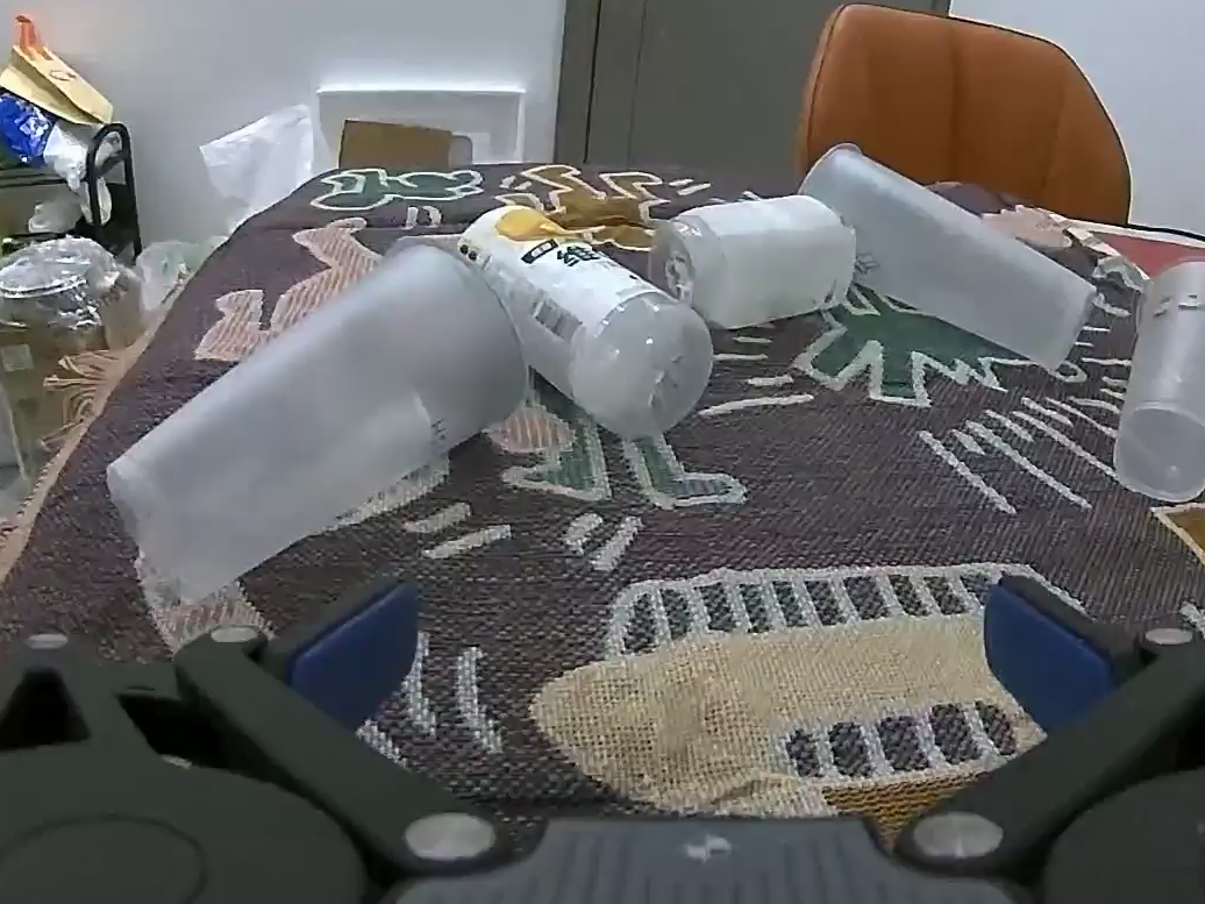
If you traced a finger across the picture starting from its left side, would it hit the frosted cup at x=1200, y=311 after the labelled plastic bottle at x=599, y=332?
yes

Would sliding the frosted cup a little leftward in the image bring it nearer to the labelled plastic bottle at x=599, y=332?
yes

